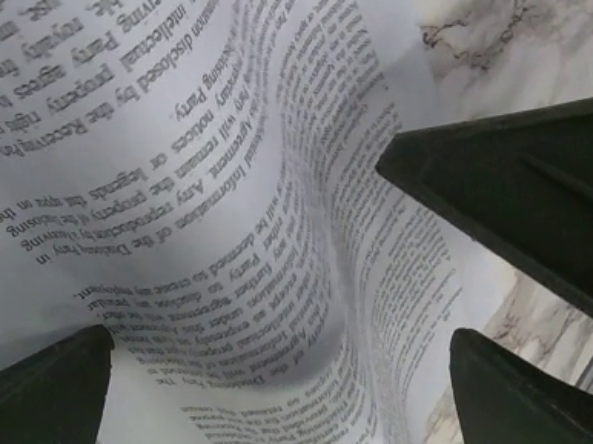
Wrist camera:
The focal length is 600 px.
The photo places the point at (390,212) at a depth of 23.0 centimetres.
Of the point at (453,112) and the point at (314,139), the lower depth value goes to the point at (314,139).
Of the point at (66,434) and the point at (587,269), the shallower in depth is the point at (66,434).
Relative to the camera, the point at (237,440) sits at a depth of 17.6 centimetres.
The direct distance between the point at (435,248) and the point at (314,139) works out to 9.2 centimetres.
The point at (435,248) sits 25.8 centimetres from the camera.
